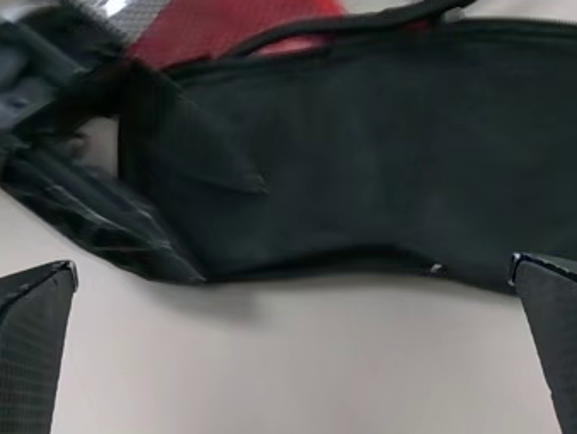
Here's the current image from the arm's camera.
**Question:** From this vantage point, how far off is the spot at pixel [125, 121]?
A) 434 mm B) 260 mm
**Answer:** B

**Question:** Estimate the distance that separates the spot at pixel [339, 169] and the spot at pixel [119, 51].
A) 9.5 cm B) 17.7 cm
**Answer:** A

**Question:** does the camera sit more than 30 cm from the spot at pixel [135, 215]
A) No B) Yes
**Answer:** A

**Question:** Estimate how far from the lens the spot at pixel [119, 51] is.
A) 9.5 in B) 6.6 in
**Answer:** A

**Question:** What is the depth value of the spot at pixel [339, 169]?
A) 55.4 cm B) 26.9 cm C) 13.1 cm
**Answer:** B

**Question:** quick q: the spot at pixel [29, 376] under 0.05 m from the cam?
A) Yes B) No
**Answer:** B

